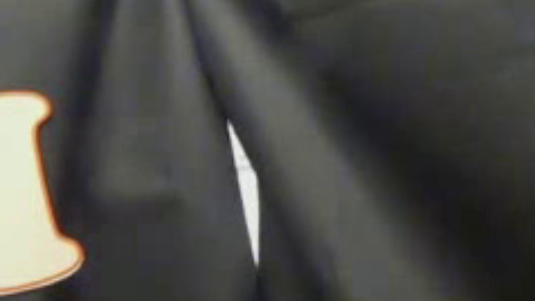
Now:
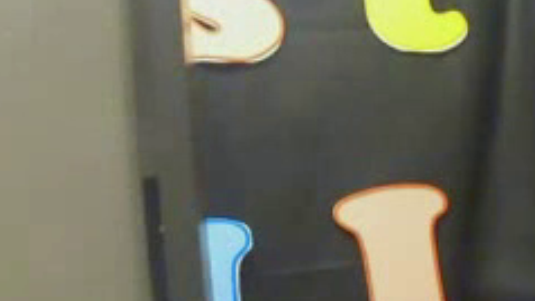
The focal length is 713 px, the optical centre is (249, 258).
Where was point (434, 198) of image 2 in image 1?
[36, 104]
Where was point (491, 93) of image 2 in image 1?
[106, 3]
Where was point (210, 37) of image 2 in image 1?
out of view
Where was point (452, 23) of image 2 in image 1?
out of view
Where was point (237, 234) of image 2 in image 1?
out of view
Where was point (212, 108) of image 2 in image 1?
out of view
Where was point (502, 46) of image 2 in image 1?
out of view
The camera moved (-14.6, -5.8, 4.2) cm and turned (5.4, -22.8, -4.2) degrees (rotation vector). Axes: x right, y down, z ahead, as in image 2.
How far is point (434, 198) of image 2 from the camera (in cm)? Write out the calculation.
Match in image 1: (36, 104)
Lens distortion: too large to triangulate
Estimated depth ≈ 97.3 cm
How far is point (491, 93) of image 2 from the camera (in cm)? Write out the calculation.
Match in image 1: (106, 3)
Lens distortion: too large to triangulate
Estimated depth ≈ 103.5 cm
